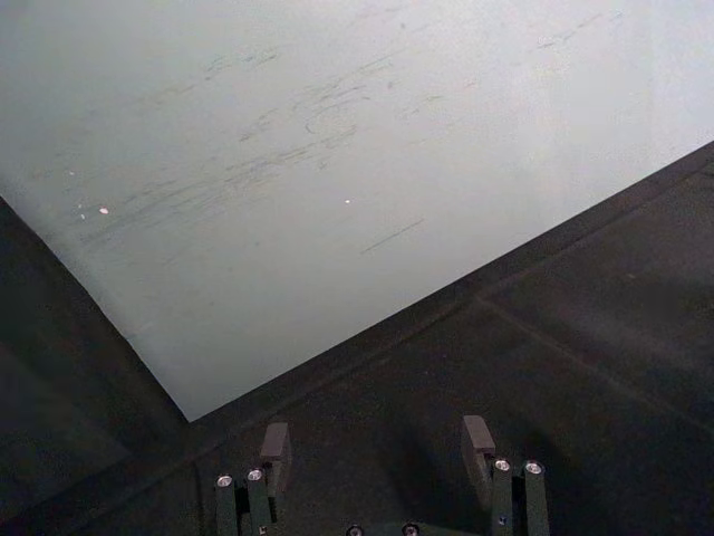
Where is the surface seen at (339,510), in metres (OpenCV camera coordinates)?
(-0.012, 0.159, 0.279)

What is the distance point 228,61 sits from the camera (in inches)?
23.51

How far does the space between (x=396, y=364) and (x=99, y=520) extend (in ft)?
0.892

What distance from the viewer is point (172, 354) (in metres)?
0.699

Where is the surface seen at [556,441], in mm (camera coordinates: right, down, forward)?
(125, 114, 275)

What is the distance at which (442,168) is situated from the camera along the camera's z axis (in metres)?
0.754

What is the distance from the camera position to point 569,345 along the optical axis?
0.334 m

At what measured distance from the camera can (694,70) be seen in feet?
2.907

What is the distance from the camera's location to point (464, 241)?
817mm

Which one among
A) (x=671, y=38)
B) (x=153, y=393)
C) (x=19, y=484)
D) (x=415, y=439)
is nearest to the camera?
(x=415, y=439)

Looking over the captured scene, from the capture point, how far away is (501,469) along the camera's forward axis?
0.150 meters

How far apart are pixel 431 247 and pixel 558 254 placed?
1.227 ft

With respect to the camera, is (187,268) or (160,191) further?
(187,268)

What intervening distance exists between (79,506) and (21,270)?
0.314 meters

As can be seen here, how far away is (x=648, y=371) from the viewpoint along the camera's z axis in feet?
0.987

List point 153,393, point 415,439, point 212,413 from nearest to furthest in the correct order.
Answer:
point 415,439 < point 212,413 < point 153,393

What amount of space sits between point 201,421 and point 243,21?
1.659 ft

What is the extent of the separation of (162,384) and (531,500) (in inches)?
27.22

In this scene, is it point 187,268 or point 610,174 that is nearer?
point 187,268

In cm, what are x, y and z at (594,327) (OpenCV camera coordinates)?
(18.4, 5.2, 34.2)

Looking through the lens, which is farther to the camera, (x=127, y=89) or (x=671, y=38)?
(x=671, y=38)

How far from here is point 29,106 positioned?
1.779 ft

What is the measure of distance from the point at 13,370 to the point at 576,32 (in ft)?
3.242
